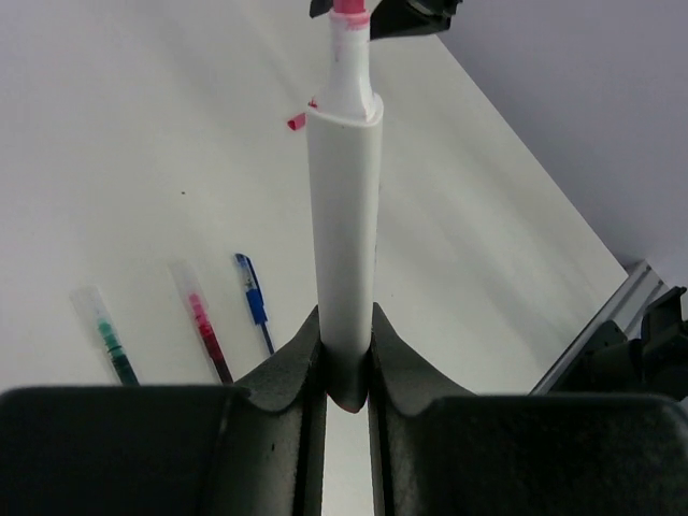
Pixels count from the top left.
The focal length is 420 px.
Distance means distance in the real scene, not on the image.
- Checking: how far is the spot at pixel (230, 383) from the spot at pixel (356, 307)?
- about 25.2 cm
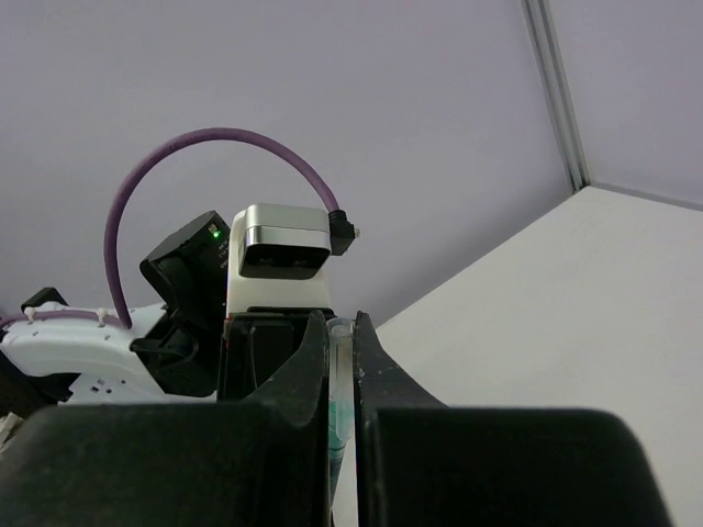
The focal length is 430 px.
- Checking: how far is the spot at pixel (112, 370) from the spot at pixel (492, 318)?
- about 53.6 cm
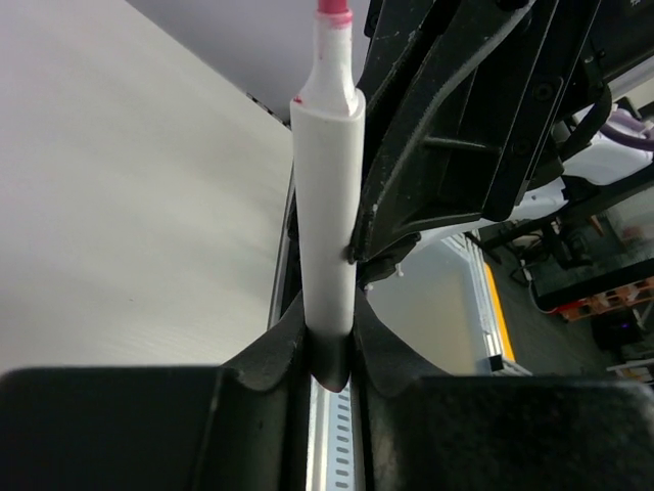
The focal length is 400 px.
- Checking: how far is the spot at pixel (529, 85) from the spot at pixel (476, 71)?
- about 1.8 cm
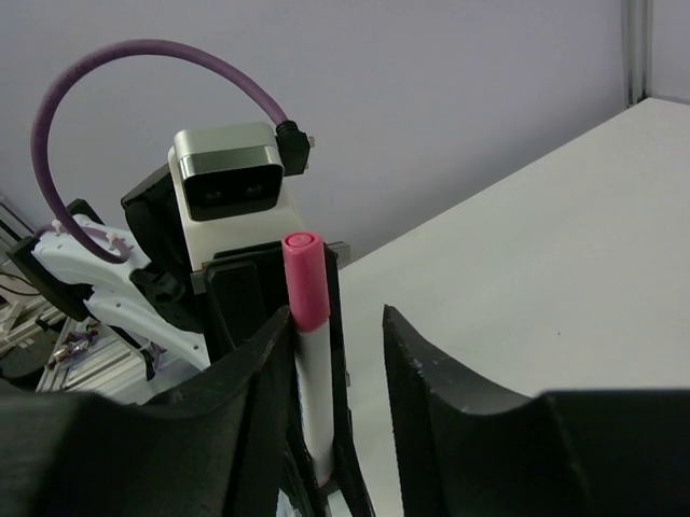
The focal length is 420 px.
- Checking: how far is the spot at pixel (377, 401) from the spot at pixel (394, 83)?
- about 47.5 cm
